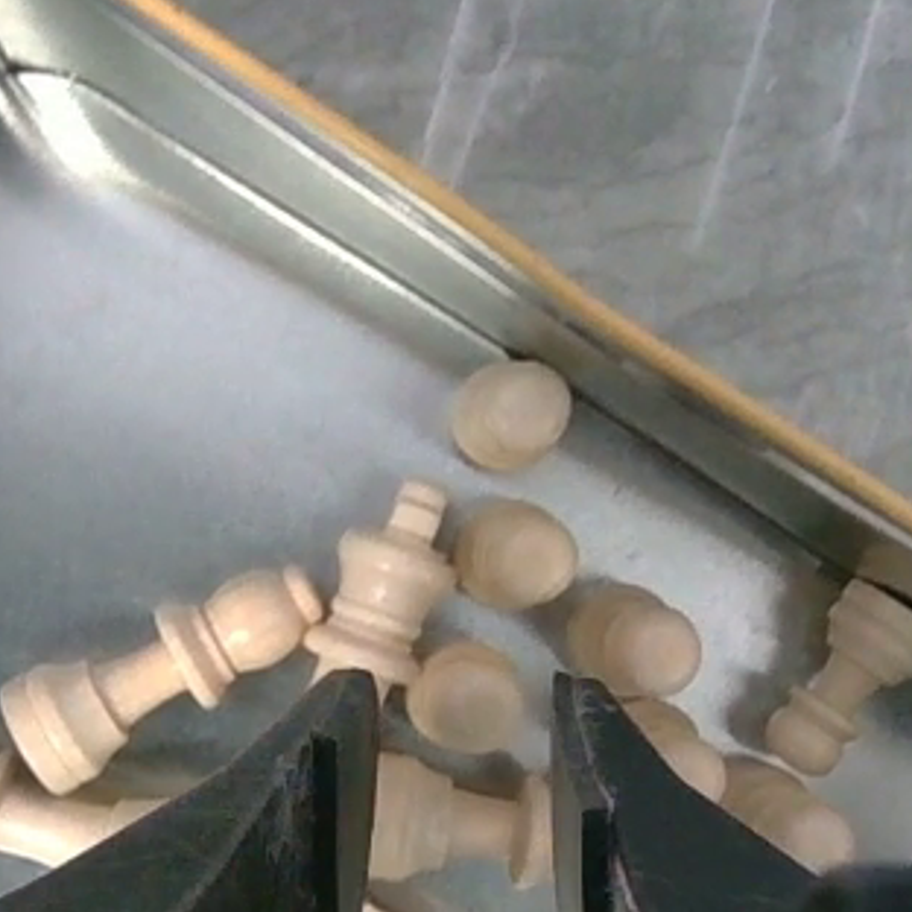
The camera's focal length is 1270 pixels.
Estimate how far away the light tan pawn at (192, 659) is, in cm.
16.2
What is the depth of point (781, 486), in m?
0.162
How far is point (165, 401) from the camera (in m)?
0.180
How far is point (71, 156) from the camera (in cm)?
17.8
